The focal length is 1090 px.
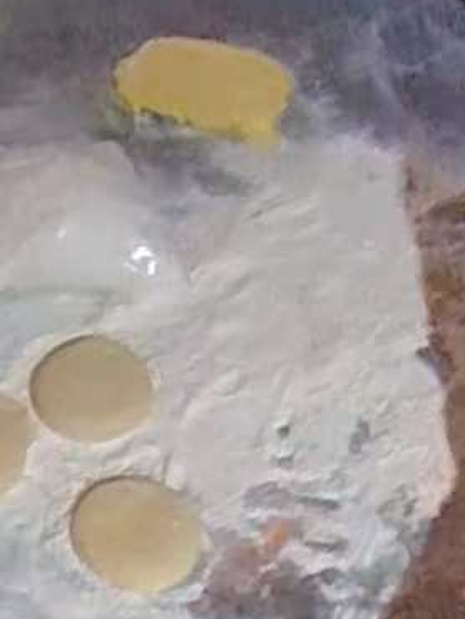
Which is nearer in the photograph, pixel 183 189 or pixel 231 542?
pixel 231 542

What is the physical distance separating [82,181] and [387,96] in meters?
0.281

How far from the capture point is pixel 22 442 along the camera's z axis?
56.0cm

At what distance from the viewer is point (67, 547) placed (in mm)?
528

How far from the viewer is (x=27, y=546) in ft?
1.727

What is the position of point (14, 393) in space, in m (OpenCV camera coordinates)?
(-0.117, 0.045, 0.576)

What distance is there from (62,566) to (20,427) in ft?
0.273

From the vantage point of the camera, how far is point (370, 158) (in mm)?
761

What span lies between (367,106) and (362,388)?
26.5 cm

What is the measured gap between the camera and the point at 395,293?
2.199 ft

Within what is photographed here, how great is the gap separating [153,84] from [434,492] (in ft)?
1.108

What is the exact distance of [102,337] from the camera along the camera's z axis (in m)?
0.613

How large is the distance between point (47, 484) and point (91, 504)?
0.083 ft

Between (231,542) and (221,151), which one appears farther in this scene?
(221,151)

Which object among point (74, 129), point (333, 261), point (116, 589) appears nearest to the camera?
point (116, 589)

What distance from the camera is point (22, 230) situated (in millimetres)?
605

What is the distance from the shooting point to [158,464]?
1.862 feet

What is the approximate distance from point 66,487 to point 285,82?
0.349 metres

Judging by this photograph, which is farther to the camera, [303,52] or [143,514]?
[303,52]

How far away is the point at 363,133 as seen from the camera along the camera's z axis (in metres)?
0.783

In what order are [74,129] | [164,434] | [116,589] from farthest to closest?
[74,129] → [164,434] → [116,589]

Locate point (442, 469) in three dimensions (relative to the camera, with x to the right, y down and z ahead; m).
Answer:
(0.115, 0.088, 0.593)

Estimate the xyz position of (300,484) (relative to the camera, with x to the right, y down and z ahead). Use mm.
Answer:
(36, 93, 574)
